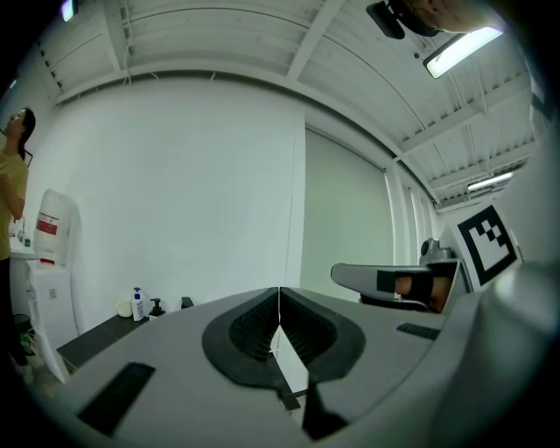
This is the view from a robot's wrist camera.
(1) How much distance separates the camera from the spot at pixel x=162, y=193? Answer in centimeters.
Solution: Roughly 58.3 centimeters from the viewpoint.
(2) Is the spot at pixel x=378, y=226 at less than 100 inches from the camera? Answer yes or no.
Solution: Yes
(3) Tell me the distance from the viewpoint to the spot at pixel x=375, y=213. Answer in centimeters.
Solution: About 132.9 centimeters.
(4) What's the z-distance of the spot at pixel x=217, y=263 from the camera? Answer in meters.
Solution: About 0.625 meters from the camera.
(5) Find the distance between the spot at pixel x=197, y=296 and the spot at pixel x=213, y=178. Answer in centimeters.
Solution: Around 65.0 centimeters, point to point.
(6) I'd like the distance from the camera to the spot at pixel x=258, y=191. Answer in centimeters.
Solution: It's 76.4 centimeters away.
